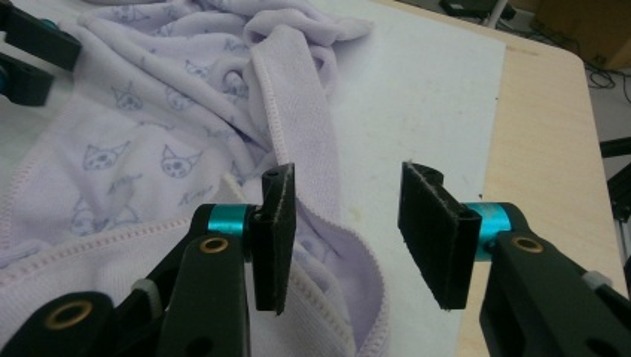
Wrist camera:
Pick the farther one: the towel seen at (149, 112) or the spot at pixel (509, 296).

the towel seen at (149, 112)

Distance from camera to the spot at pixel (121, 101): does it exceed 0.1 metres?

yes

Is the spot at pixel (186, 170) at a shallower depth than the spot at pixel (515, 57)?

yes

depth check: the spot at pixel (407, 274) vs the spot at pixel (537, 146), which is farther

the spot at pixel (537, 146)

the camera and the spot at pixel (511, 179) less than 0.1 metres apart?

no

